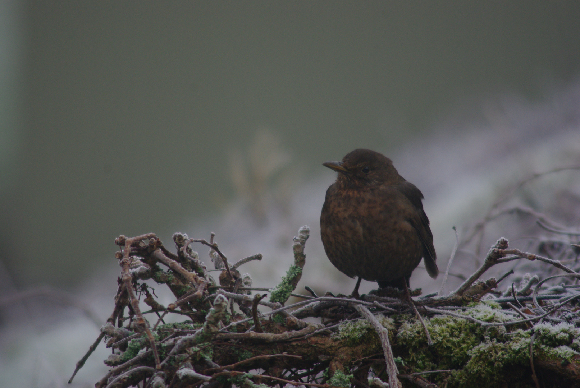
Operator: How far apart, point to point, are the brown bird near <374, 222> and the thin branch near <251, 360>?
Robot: 27.0 cm
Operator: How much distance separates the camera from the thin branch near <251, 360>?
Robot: 53.3 cm
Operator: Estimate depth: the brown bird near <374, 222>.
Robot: 71.7 cm
